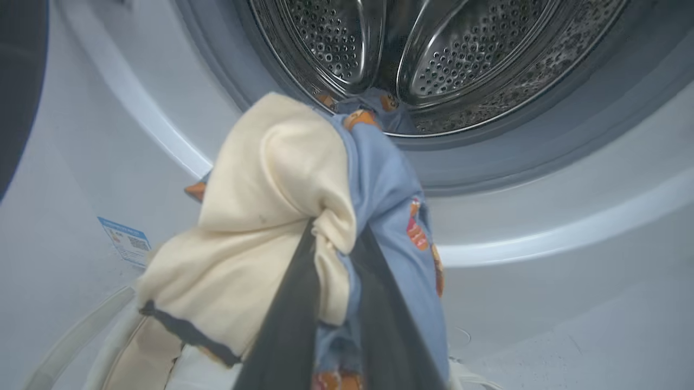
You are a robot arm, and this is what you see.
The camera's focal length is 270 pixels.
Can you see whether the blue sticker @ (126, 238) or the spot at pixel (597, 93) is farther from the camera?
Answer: blue sticker @ (126, 238)
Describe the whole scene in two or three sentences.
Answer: A dark two-fingered gripper is holding a bunched-up piece of cream and blue fabric with orange patterned details in front of an open front-loading washing machine. Behind it is the machine's shiny perforated metal drum, with some more fabric at its opening. The machine's body is pale, and a small blue and white label is visible on the left.
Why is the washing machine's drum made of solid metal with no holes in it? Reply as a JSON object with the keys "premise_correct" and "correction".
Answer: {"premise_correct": false, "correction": "The metal drum is perforated, with many small holes visible in it."}
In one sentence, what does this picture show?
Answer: A dark gripper holds cream and blue patterned fabric at the opening of a front-loading washing machine.
